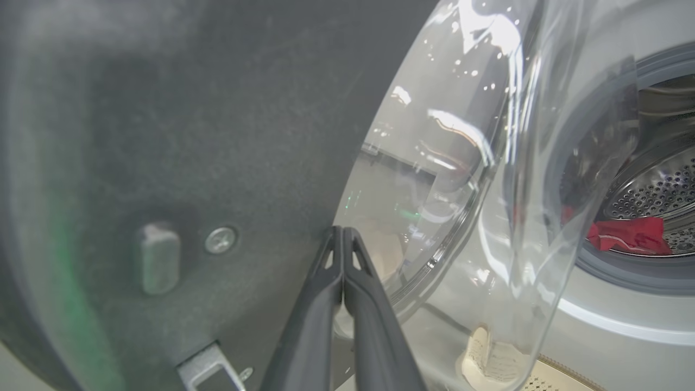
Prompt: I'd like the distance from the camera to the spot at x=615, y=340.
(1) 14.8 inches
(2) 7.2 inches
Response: (1)

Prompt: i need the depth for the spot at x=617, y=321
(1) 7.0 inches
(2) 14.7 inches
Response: (2)

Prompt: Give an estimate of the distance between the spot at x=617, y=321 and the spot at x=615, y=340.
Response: 1.2 inches.

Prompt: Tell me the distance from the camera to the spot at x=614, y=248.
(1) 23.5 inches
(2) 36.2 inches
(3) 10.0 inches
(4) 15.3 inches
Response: (4)

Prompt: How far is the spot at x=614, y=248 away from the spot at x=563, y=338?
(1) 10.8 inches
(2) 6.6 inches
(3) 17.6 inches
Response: (2)

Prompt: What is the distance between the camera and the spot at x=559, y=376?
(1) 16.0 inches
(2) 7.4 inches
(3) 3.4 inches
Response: (1)

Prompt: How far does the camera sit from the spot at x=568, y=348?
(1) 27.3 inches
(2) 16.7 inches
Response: (2)

